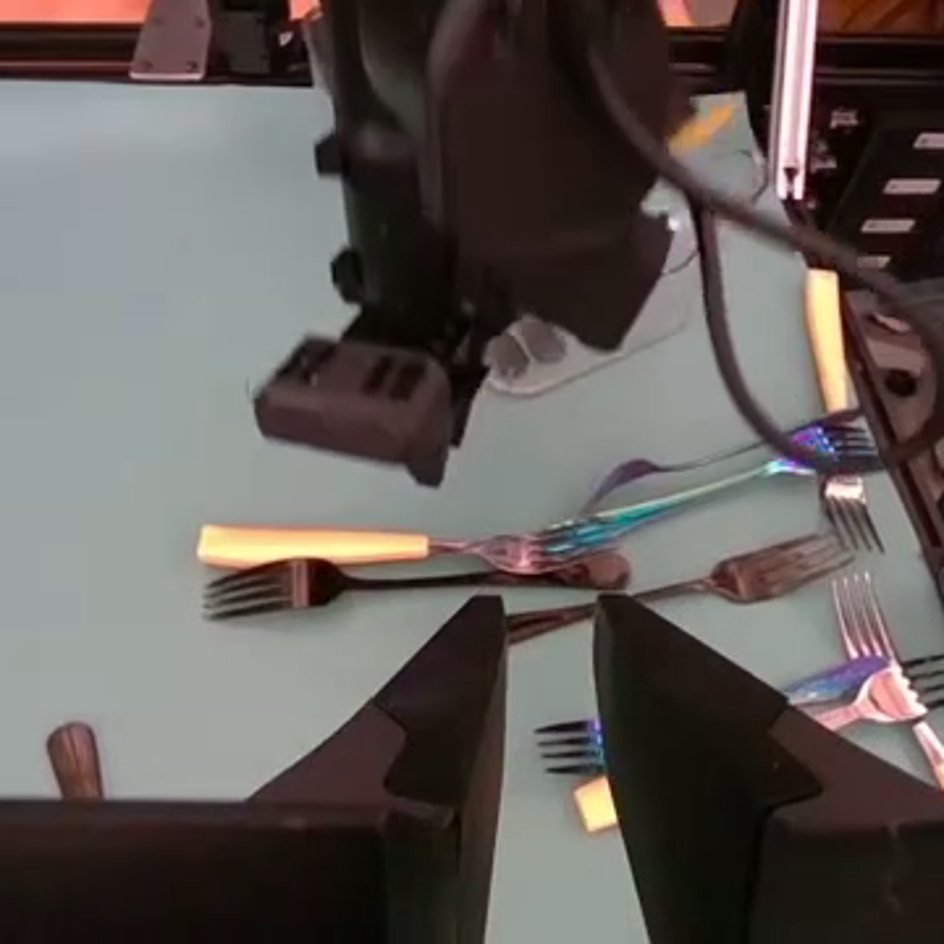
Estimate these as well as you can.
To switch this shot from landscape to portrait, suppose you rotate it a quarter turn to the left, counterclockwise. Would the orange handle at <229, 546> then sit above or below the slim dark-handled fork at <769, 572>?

Below.

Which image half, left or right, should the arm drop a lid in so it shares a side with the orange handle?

Left.

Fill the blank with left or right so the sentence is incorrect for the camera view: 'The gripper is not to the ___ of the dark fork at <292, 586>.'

Right.

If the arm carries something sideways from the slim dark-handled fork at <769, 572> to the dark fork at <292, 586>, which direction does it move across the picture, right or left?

Left.

